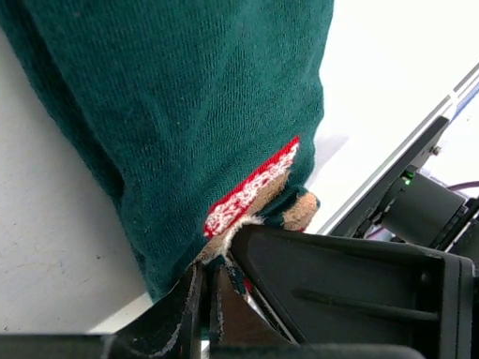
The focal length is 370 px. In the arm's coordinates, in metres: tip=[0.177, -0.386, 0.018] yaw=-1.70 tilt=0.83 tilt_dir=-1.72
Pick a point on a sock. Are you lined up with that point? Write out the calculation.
Sock: at (186, 102)
Spot straight below the gripper: (195, 258)
Gap right in the image ≈ -0.006 m
Gap up in the image ≈ 0.081 m
Image right, in the arm's axes = (cos(yaw), sin(yaw)) = (cos(-1.70), sin(-1.70)) = (-0.129, -0.992)
Image up, in the arm's axes = (-sin(yaw), cos(yaw)) = (0.992, -0.129)
Move = gap right · image right + gap up · image up = -0.006 · (-0.129, -0.992) + 0.081 · (0.992, -0.129) = (0.081, -0.004) m
New position = tip + move = (0.177, -0.386) + (0.081, -0.004) = (0.258, -0.390) m
Length of the move = √(0.081² + (-0.004)²) = 0.081 m
Lined up (within 0.02 m)? 0.081 ≥ 0.02, so no
